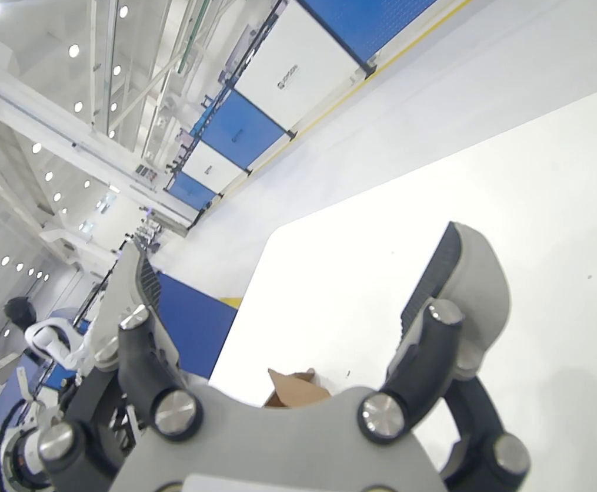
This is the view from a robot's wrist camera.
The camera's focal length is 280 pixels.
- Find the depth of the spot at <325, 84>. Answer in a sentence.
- The distance between the lens and the spot at <325, 84> is 331 centimeters.
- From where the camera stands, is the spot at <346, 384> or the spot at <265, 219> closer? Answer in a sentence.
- Of the spot at <346, 384> and the spot at <265, 219>, nearest the camera position is the spot at <346, 384>.
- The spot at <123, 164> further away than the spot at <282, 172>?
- Yep.
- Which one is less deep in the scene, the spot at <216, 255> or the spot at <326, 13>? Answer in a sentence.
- Between the spot at <216, 255> and the spot at <326, 13>, the one closer to the camera is the spot at <326, 13>.
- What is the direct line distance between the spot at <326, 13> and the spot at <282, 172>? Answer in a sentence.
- The direct distance between the spot at <326, 13> and the spot at <282, 172> works out to 172 centimeters.
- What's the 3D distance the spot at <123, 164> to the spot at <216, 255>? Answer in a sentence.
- Going straight from the spot at <123, 164> to the spot at <216, 255> covers 242 centimeters.
